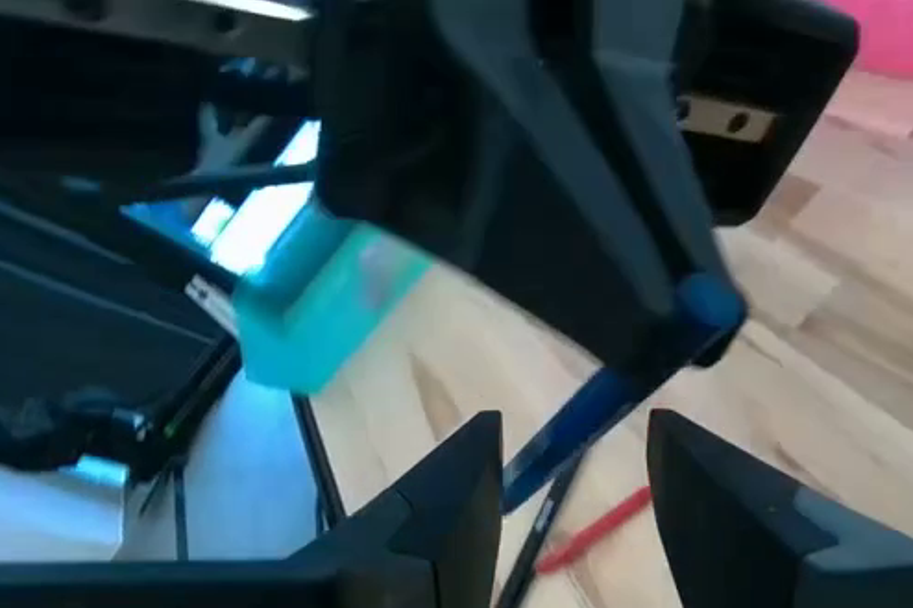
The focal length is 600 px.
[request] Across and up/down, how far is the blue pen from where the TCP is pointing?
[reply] Right by 0.013 meters, up by 0.031 meters
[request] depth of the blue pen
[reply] 0.077 meters
